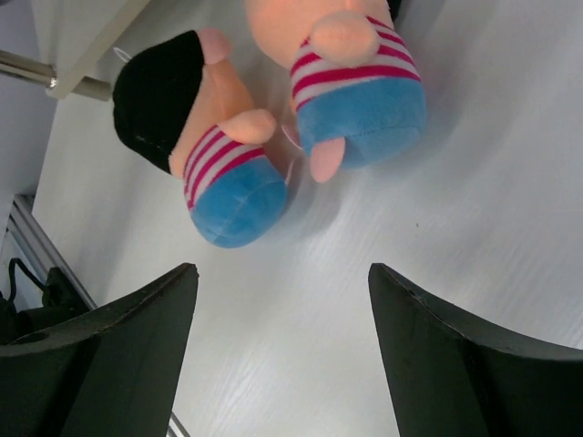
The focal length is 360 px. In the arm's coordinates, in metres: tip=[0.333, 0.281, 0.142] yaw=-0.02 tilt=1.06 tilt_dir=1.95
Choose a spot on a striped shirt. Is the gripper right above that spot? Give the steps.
Striped shirt: at (316, 76)
Going straight down, the gripper lands at: (384, 258)
Gap right in the image ≈ -0.004 m
Gap up in the image ≈ 0.097 m
Image right, in the arm's axes = (cos(yaw), sin(yaw)) = (cos(-0.02), sin(-0.02)) = (1.000, -0.020)
Image up, in the arm's axes = (-sin(yaw), cos(yaw)) = (0.020, 1.000)
Move = gap right * image right + gap up * image up = -0.004 * (1.000, -0.020) + 0.097 * (0.020, 1.000) = (-0.002, 0.097) m
Goal = tip + move = (0.333, 0.281) + (-0.002, 0.097) = (0.331, 0.378) m
Length of the move = sqrt((-0.002)^2 + 0.097^2) = 0.097 m
Lined up (within 0.02 m)? 0.097 >= 0.02, so no
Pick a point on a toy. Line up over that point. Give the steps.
Toy: at (185, 113)
Going straight down, the gripper lands at: (384, 258)
Gap right in the image ≈ -0.115 m
Gap up in the image ≈ 0.102 m
Image right, in the arm's axes = (cos(yaw), sin(yaw)) = (cos(-0.02), sin(-0.02)) = (1.000, -0.020)
Image up, in the arm's axes = (-sin(yaw), cos(yaw)) = (0.020, 1.000)
Move = gap right * image right + gap up * image up = -0.115 * (1.000, -0.020) + 0.102 * (0.020, 1.000) = (-0.113, 0.104) m
Goal = tip + move = (0.333, 0.281) + (-0.113, 0.104) = (0.220, 0.385) m
Length of the move = sqrt((-0.113)^2 + 0.104^2) = 0.154 m
Already lined up (within 0.02 m)? 0.154 >= 0.02, so no
